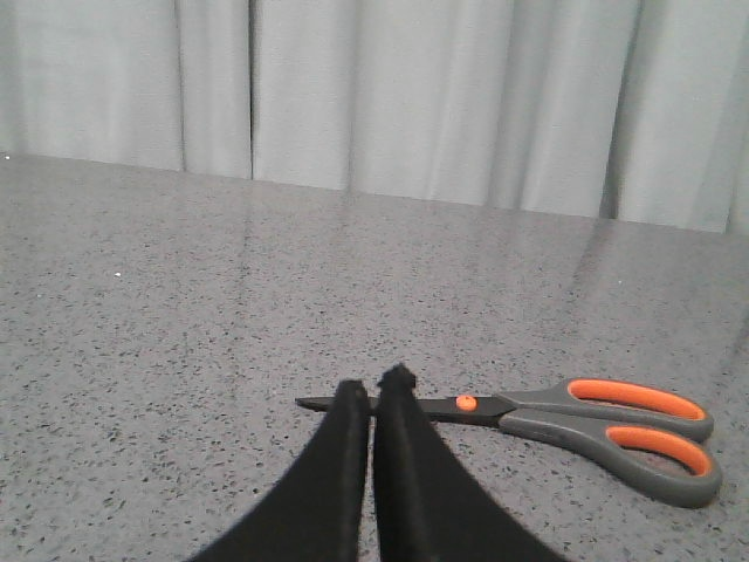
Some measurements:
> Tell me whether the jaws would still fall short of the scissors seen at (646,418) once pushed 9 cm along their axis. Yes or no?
Yes
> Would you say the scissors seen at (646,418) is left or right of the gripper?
Right
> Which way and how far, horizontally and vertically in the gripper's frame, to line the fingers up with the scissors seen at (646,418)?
Right by 13.4 cm and down by 10.0 cm
